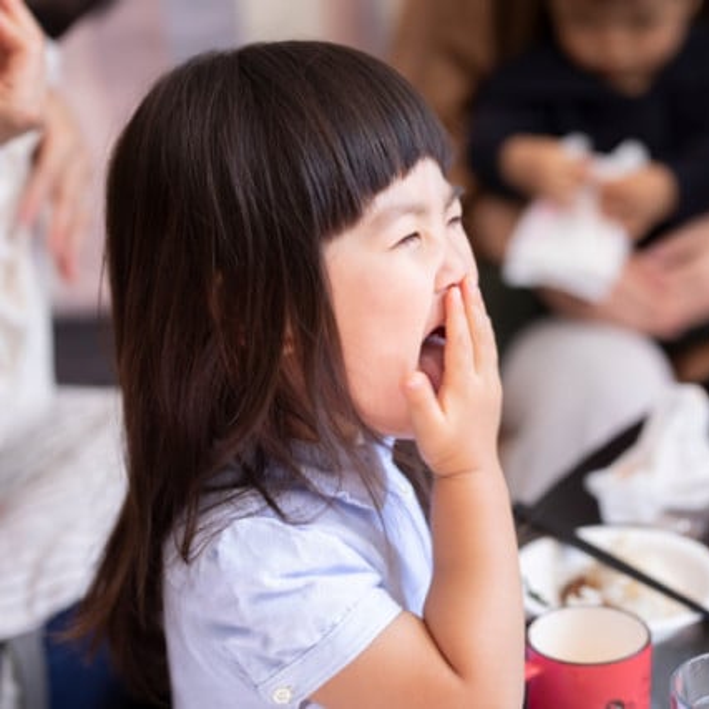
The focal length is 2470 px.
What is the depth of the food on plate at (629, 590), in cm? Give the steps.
Edge pixels: (562, 586), (684, 608)
True size ≈ 8.4 cm
Size in pixels = √((684 − 562)² + (608 − 586)²) = 124 px
Distance = focal length × true size / size in pixels = 2470 × 8.4 / 124 = 167.3 cm
